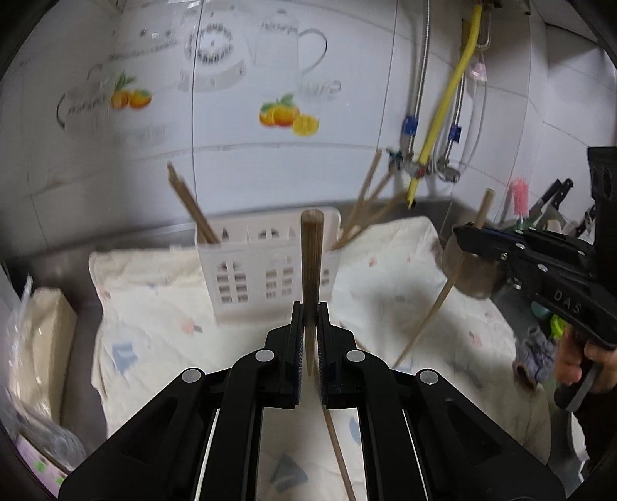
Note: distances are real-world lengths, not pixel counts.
point <181, 106>–point <116, 232> distance ... 0.227 m
distance point <250, 174> to point <462, 151> ... 0.569 m
point <261, 155> distance from viewpoint ... 0.346 m
camera-to-point <470, 288> distance ... 0.410 m
farther from camera (point <181, 106> vs point <462, 151>) ... point <462, 151>
